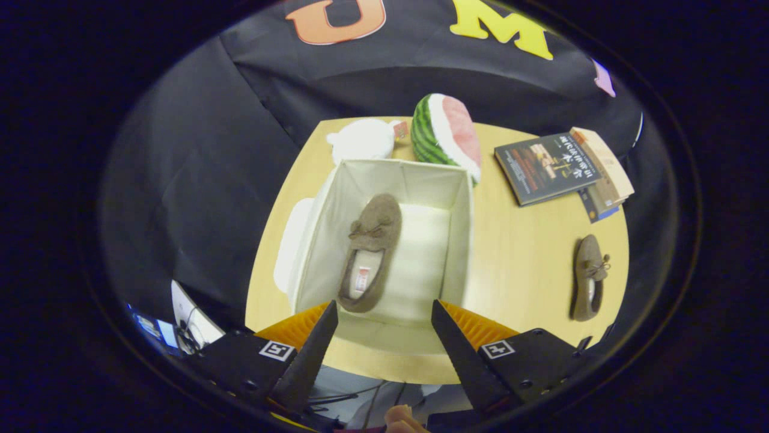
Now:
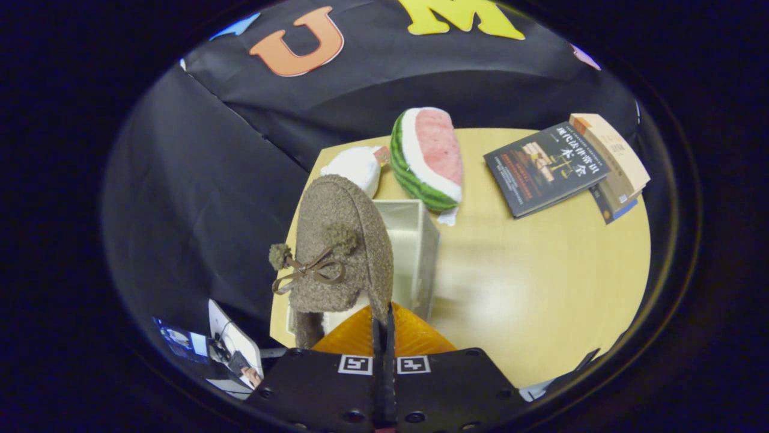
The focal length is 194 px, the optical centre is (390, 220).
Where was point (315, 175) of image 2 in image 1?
[314, 145]
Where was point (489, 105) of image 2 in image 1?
[498, 107]
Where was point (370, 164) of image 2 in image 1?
[389, 136]
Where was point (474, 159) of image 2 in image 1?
[484, 149]
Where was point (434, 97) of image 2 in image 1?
[449, 90]
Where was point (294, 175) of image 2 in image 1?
[283, 146]
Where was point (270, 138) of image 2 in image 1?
[267, 104]
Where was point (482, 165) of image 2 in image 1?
[490, 156]
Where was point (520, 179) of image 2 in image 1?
[528, 172]
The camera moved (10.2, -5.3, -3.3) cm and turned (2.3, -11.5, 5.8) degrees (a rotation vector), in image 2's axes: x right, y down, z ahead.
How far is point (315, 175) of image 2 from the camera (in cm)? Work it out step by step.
Same point in image 1: (314, 145)
Lens distortion: too large to triangulate
Depth by eye ≈ 64.5 cm
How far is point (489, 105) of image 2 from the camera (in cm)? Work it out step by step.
Same point in image 1: (498, 107)
Lens distortion: too large to triangulate
Depth by eye ≈ 44.6 cm
